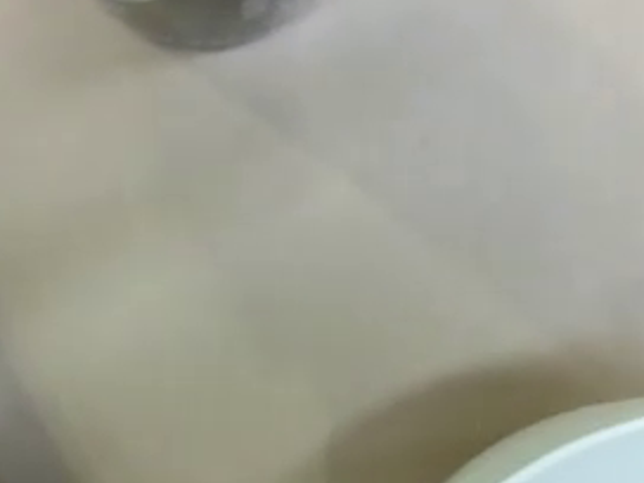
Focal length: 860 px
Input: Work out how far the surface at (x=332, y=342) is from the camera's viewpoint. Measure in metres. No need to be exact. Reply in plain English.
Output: About 0.17 m from the camera.
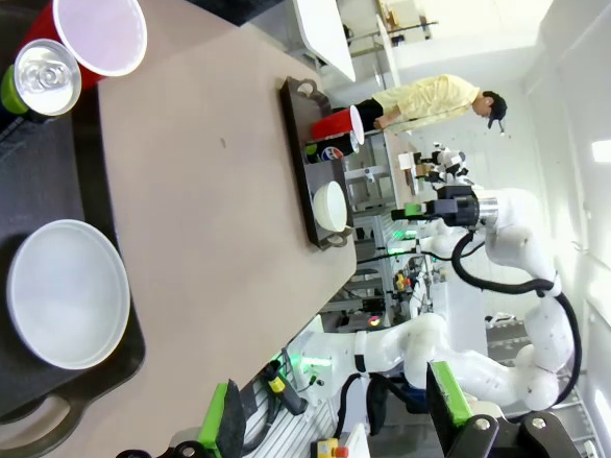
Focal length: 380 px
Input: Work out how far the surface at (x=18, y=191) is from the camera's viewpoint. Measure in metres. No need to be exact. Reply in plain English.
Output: About 0.26 m from the camera.
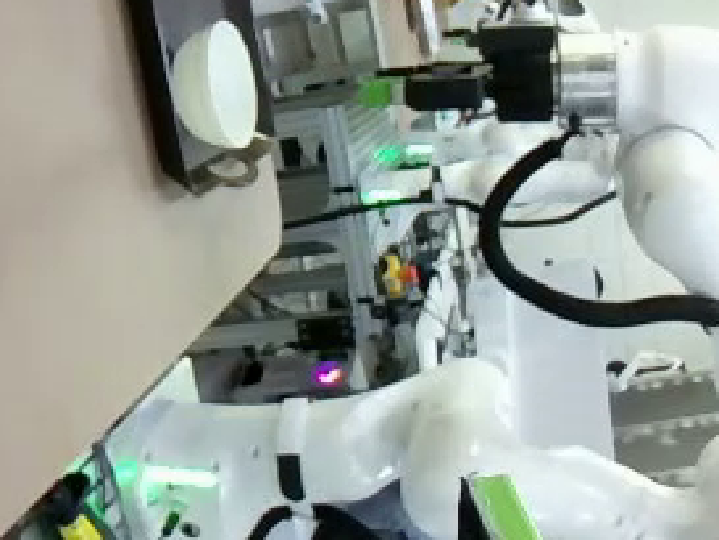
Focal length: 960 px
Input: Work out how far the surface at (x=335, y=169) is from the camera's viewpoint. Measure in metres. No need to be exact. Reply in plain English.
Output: About 2.38 m from the camera.
